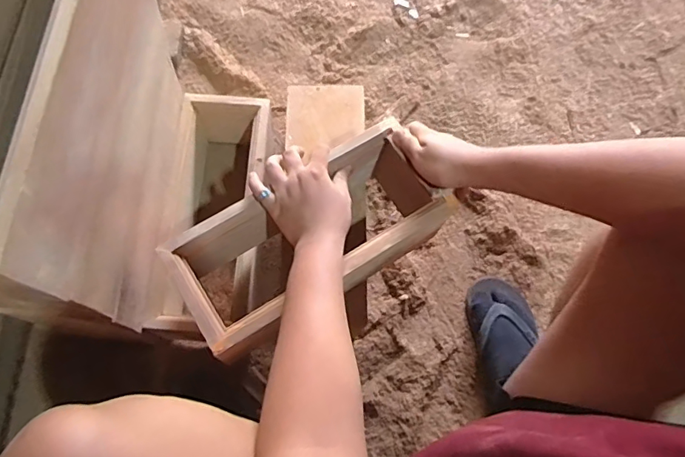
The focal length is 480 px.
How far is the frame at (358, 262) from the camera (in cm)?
63.3
